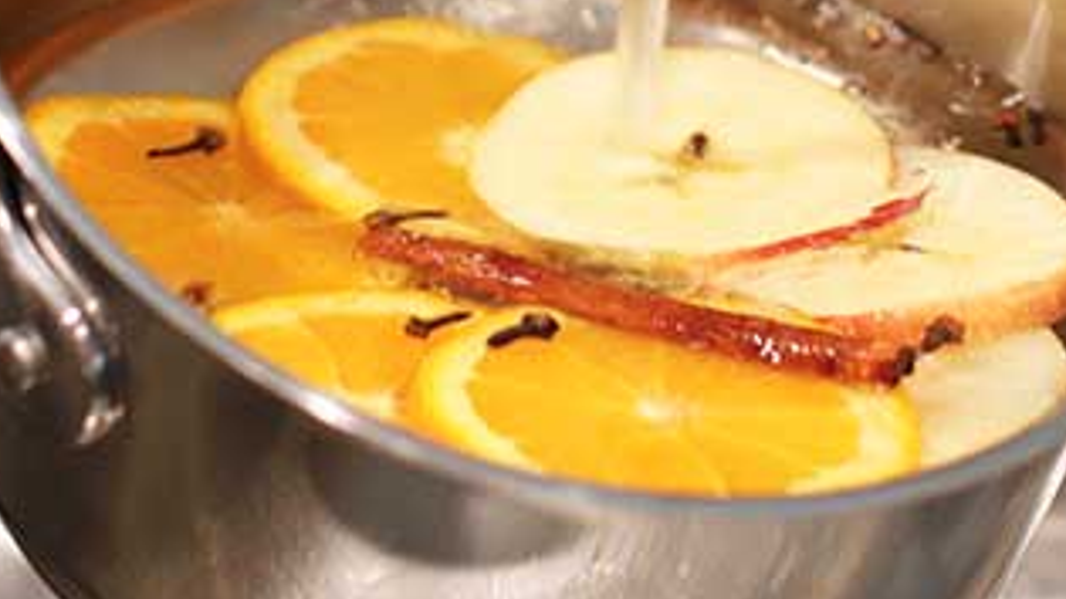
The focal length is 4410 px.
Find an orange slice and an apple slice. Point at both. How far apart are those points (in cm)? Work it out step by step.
Orange slice: at (654, 414), depth: about 61.8 cm
Apple slice: at (688, 164), depth: about 67.8 cm
Difference across the image: about 3.3 cm
Depth difference = 67.8 - 61.8 = 6.0 cm
Distance = sqrt(difference across the image^2 + depth difference^2) = sqrt(3.3^2 + 6.0^2) = 6.8 cm
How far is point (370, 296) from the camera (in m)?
0.65
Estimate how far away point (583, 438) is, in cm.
61.1
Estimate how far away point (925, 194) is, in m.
0.68
